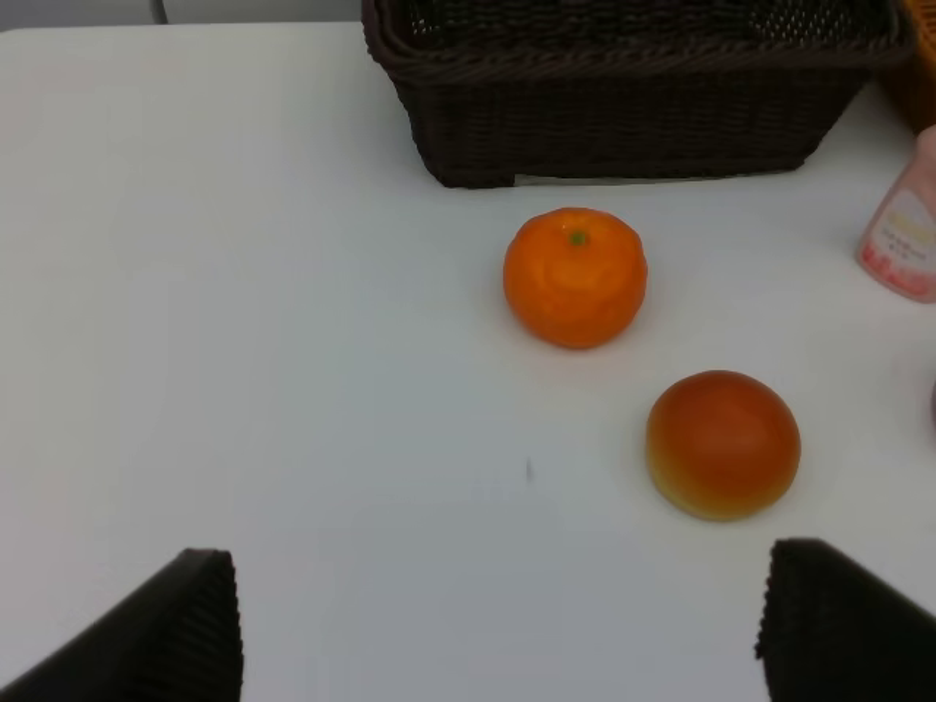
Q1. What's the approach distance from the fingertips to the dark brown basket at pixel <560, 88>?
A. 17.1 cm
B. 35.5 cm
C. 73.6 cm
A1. B.

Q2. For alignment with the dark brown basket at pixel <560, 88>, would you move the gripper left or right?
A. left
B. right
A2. B.

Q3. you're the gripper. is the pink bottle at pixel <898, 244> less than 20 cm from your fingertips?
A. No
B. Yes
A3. A.

